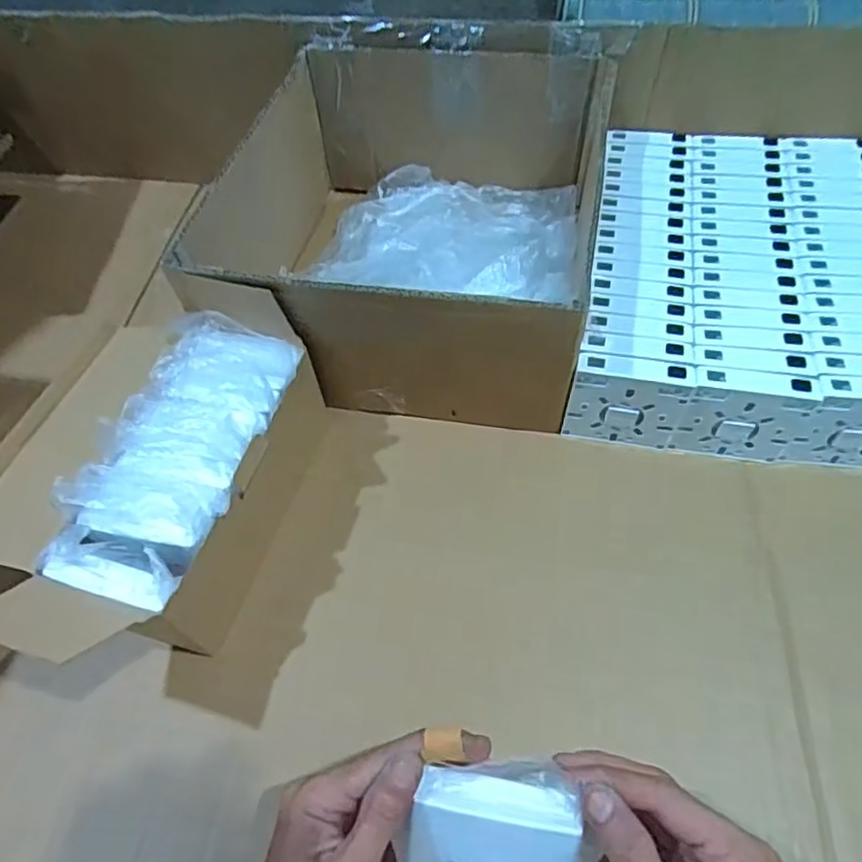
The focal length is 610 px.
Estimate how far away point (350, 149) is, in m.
0.489
